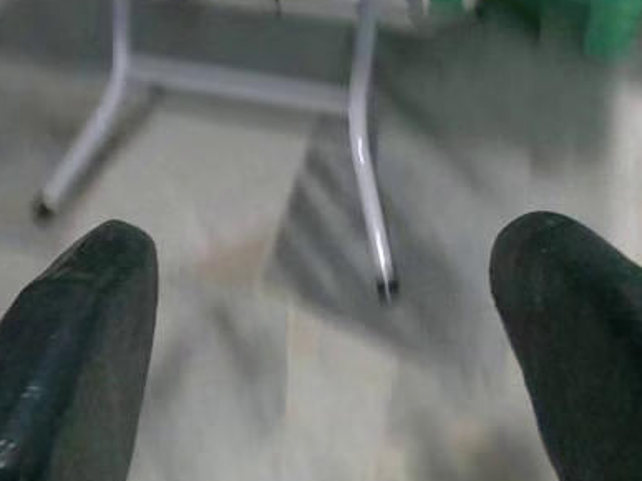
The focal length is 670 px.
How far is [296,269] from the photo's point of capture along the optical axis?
3.005ft

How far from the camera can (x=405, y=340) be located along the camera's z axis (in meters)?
0.859

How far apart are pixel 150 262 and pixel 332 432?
0.740 meters

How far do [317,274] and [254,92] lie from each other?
27.7 centimetres

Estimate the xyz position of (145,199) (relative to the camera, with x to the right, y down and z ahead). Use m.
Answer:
(-0.262, -0.061, 0.986)

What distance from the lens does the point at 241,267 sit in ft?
3.013

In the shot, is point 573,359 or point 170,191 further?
point 170,191

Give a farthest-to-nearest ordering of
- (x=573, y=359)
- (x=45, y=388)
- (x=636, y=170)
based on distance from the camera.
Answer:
(x=636, y=170), (x=573, y=359), (x=45, y=388)

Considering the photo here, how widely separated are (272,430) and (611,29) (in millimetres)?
830

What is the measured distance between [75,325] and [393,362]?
79.7cm

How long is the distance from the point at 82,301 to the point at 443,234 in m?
0.893

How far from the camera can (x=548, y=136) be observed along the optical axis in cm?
104.1

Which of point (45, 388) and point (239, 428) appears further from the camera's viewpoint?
point (239, 428)

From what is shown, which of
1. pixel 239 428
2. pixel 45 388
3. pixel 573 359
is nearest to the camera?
pixel 45 388

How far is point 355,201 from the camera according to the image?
38.49 inches

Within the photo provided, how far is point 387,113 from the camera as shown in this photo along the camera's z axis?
1080mm

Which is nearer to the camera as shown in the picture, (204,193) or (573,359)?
(573,359)

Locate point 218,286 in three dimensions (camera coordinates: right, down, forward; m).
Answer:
(-0.139, 0.060, 0.902)

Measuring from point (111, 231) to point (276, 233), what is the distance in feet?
2.814

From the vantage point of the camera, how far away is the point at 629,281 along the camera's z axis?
0.076 meters

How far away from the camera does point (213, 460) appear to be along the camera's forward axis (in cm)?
78.0

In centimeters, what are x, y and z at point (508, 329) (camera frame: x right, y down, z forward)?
(2.8, 1.3, 10.3)

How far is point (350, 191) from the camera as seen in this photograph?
3.248ft
